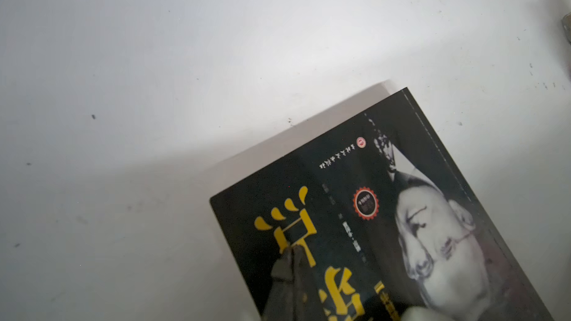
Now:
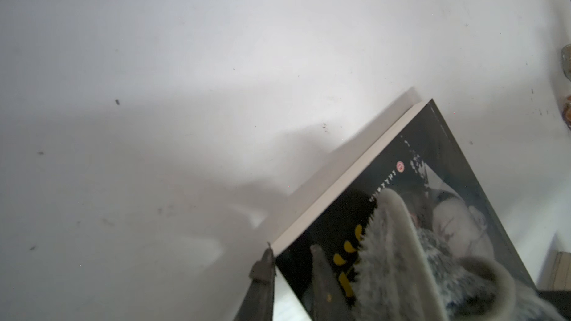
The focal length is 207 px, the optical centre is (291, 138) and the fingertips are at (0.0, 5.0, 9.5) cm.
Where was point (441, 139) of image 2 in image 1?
[415, 126]
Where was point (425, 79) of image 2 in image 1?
[398, 67]
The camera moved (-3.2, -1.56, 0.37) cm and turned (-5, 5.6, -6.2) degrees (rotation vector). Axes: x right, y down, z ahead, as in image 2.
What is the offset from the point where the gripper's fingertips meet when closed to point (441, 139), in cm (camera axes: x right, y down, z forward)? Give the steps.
Same point in image 1: (415, 126)
Lens distortion: small
Corrected for the turn = (415, 126) rotated by (5, -5.6, 6.2) degrees = (391, 121)
Disparity in x = 391 - 441 = -50 px
Pixels from centre = 391 - 291 = 100 px
Depth = (focal length * move right - pixels from centre * move ahead) / disparity = (207 * (-3.2) - 100 * 0.37) / (-50) = (-662.4 - 37) / (-50) = -699.4 / (-50) = 14.0 cm
Right of the camera = (x - centre x) * depth / focal length = (441 - 291) * 14.0 / 207 = 10.1 cm
Down from the camera = (y - centre y) * depth / focal length = (139 - 138) * 14.0 / 207 = 0.1 cm
From the fingertips = (right, down, depth) - fingertips = (10.1, 0.1, 14.0) - (0.0, 5.0, 9.5) = (10.1, -4.9, 4.5) cm
Is that point where the fingertips would close? no
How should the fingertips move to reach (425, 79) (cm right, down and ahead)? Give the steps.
Same point in image 1: (398, 67)
Lens distortion: small
Corrected for the turn = (398, 67) rotated by (5, -5.6, 6.2) degrees = (384, 61)
Disparity in x = 384 - 425 = -41 px
Pixels from centre = 384 - 291 = 93 px
Depth = (focal length * move right - pixels from centre * move ahead) / disparity = (207 * (-3.2) - 93 * 0.37) / (-41) = (-662.4 - 34.41) / (-41) = -696.81 / (-41) = 17.0 cm
Right of the camera ≈ 11.0 cm
Down from the camera ≈ -4.6 cm
From the fingertips = (right, down, depth) - fingertips = (11.0, -4.6, 17.0) - (0.0, 5.0, 9.5) = (11.0, -9.6, 7.5) cm
Is that point where the fingertips would close? no
